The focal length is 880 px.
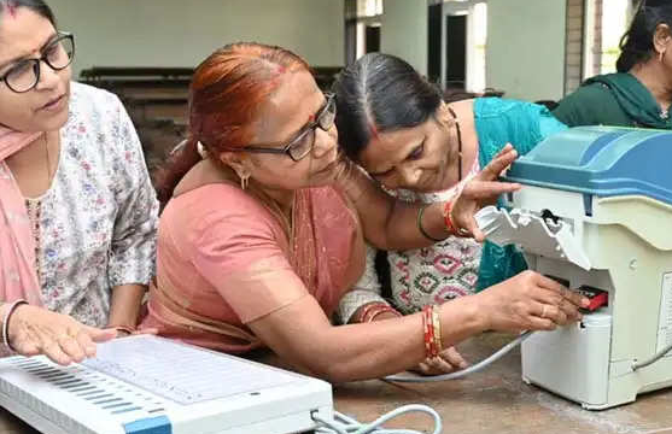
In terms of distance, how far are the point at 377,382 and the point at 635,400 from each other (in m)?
0.37

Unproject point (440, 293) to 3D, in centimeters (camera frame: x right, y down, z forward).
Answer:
(19, 14, 158)

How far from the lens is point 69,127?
5.09ft

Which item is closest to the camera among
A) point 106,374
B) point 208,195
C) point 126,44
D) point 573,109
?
point 106,374

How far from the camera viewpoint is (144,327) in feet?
4.84

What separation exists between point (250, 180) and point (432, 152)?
0.31 meters

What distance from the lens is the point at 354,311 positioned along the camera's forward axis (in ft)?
4.73

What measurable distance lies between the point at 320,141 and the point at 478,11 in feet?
29.2

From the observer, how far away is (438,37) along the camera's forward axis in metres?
10.5

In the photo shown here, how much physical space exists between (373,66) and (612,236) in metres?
0.50

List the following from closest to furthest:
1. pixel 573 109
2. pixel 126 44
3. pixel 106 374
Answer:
pixel 106 374 < pixel 573 109 < pixel 126 44

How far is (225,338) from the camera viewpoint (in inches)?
54.3

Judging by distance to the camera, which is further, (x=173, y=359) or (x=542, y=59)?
(x=542, y=59)

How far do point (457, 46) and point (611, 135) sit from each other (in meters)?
9.21

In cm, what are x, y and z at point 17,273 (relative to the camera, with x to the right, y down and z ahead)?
(-52, 9, 146)

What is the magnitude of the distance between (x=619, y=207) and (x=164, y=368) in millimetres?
608

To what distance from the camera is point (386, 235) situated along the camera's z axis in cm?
153

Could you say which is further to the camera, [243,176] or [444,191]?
[444,191]

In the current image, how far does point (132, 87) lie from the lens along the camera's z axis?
889 cm

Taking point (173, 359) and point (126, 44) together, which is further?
point (126, 44)

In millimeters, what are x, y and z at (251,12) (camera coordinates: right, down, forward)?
(-1312, -3180, 13726)

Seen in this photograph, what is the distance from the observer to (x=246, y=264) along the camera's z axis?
3.95ft

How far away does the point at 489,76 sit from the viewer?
935 centimetres
